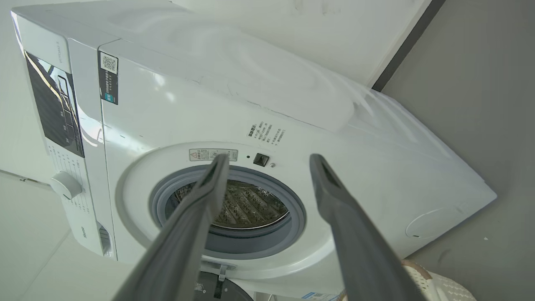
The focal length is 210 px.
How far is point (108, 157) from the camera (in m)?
0.341
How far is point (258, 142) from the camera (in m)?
0.309
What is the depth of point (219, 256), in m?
0.566
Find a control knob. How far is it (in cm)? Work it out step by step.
Pixel: (65, 185)
Edge pixels: (54, 174), (76, 196)
Apparent span = √((76 − 54)² + (196 − 174)²) = 31 px
True span ≈ 5.5 cm
Distance = focal length × true span ÷ apparent span = 210 × 5.5 ÷ 31 = 37.3 cm
